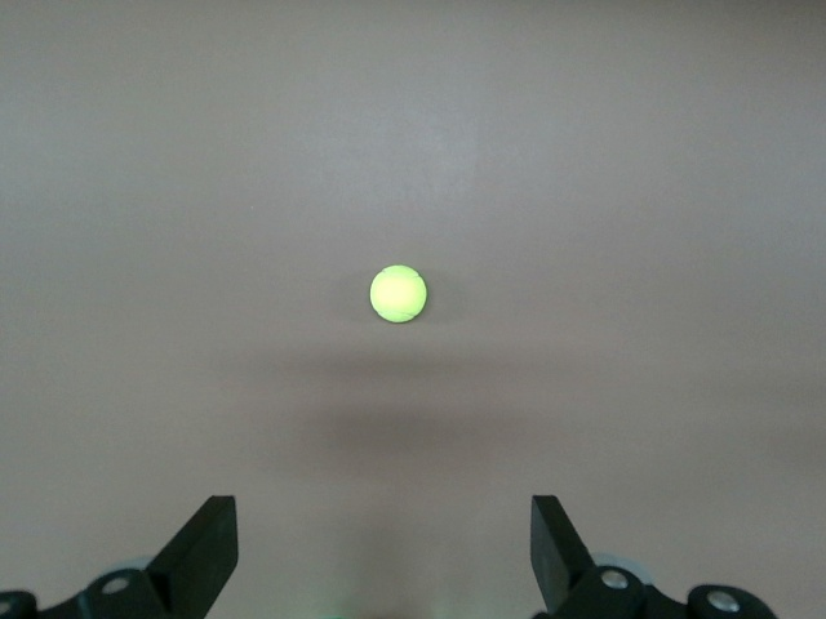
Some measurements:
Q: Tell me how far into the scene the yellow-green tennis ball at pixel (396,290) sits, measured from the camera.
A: The yellow-green tennis ball at pixel (396,290) sits about 567 millimetres away.
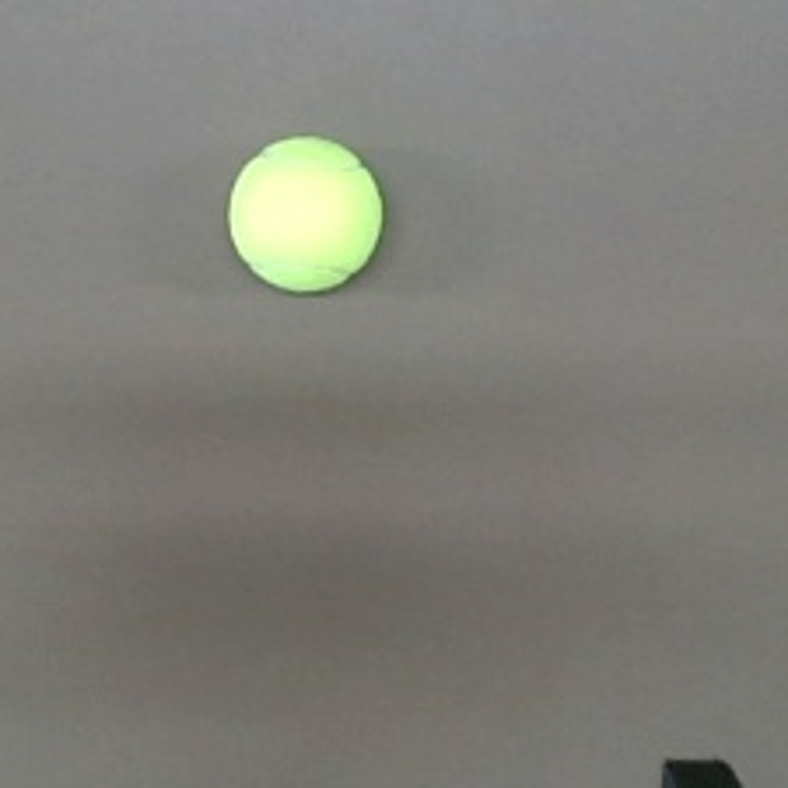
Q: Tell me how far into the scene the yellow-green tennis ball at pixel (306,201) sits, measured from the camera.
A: The yellow-green tennis ball at pixel (306,201) sits about 567 millimetres away.
